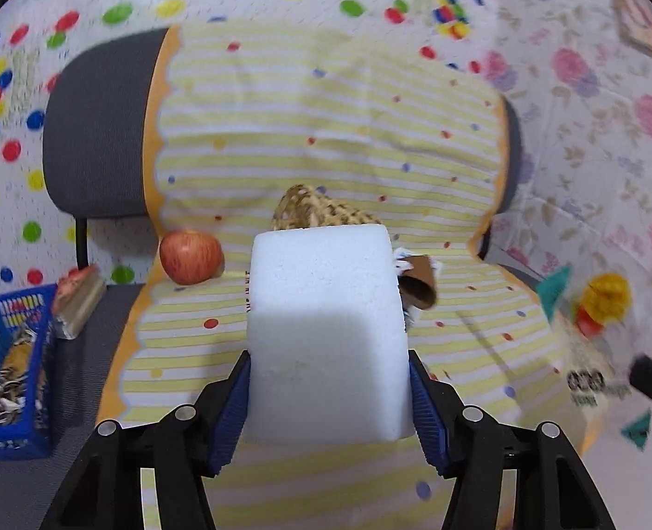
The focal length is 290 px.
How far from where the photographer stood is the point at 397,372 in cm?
10.0

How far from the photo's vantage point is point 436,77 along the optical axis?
0.372m

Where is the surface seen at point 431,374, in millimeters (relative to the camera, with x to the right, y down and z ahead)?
(90, 91, 217)

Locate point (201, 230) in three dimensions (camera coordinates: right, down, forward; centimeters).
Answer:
(-15.9, -4.5, 34.0)

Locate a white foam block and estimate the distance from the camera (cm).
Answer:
(325, 331), 10.8 cm

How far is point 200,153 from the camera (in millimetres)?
296

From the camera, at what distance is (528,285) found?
0.409m

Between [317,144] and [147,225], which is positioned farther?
[147,225]

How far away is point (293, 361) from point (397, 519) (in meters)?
0.127

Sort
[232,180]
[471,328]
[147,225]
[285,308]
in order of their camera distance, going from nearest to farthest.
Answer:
[285,308] < [471,328] < [232,180] < [147,225]

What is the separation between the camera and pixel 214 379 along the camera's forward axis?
19.8 cm

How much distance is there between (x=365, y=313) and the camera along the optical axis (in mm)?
111

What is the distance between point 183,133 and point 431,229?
1.324ft

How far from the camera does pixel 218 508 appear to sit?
111 millimetres

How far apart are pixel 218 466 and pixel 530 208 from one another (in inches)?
31.43

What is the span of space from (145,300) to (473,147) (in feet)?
1.736

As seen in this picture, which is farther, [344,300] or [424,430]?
[344,300]

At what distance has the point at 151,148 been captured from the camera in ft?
0.905
